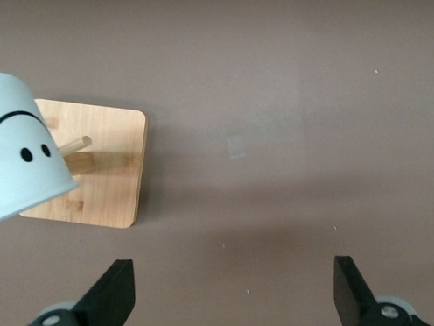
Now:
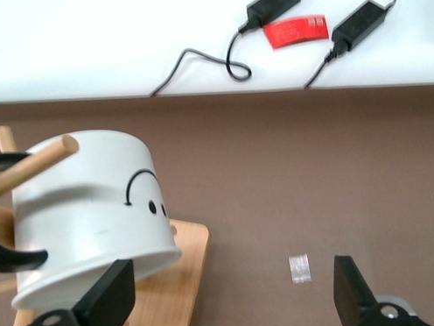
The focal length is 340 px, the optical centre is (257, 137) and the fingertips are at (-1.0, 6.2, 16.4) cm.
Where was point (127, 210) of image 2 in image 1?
out of view
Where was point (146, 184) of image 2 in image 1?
[14, 130]
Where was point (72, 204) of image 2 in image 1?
out of view
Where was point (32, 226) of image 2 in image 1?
out of view
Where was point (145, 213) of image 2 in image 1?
[18, 164]
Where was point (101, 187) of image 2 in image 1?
out of view
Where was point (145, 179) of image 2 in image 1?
[13, 124]
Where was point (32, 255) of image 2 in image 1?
out of view
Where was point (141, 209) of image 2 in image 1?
[11, 162]
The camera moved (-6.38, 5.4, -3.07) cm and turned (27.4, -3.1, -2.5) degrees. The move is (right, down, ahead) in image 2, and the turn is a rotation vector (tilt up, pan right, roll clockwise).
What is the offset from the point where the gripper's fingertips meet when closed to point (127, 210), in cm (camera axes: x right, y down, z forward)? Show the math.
Same point in image 1: out of view, so can't triangulate
Depth ≈ 19.6 cm
Right of the camera = (x − centre x) × depth ÷ focal length = (127 − 257) × 19.6 ÷ 340 = -7.5 cm
Down from the camera = (y − centre y) × depth ÷ focal length = (210 − 137) × 19.6 ÷ 340 = 4.2 cm
Offset = (right, down, depth) − fingertips = (-7.5, 4.2, 19.6) − (-1.0, 6.2, 16.4) = (-6.5, -2.0, 3.2) cm
Would closing now pinch that exact spot? no
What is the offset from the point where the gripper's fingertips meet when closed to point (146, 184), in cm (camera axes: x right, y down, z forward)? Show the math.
Same point in image 1: (14, 130)
Lens distortion: small
Without the rotation = (14, 130) rotated by (-27.4, 3.1, 2.5) degrees = (15, 290)
Shift in x = 15 − 146 = -131 px
Pixels from centre = 15 − 257 = -242 px
Depth = (focal length × move right − pixels from centre × move ahead) ÷ shift = (340 × (-6.38) − (-242) × (-3.07)) ÷ (-131) = (-2169.2 − 742.94) ÷ (-131) = -2912.14 ÷ (-131) = 22.2 cm
Right of the camera = (x − centre x) × depth ÷ focal length = (146 − 257) × 22.2 ÷ 340 = -7.2 cm
Down from the camera = (y − centre y) × depth ÷ focal length = (184 − 137) × 22.2 ÷ 340 = 3.1 cm
Offset = (right, down, depth) − fingertips = (-7.2, 3.1, 22.2) − (-1.0, 6.2, 16.4) = (-6.2, -3.1, 5.8) cm
Would closing now pinch that exact spot? no
